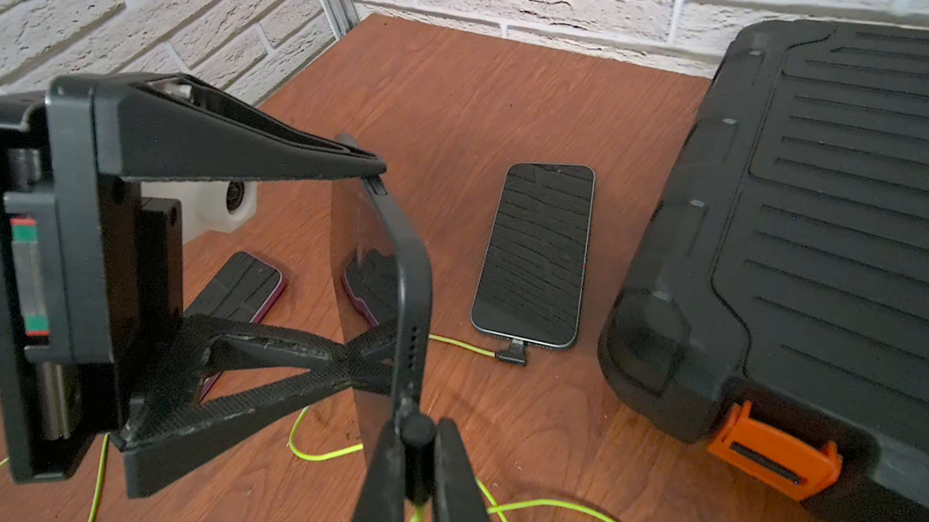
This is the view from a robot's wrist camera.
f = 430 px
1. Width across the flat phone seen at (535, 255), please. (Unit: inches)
2.7 inches
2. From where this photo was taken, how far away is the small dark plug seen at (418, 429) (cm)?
8.5 centimeters
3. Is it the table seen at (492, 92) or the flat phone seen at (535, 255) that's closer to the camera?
The flat phone
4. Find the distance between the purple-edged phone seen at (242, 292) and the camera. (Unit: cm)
35.9 centimeters
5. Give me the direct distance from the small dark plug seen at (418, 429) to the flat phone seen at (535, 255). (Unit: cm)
23.7 centimeters
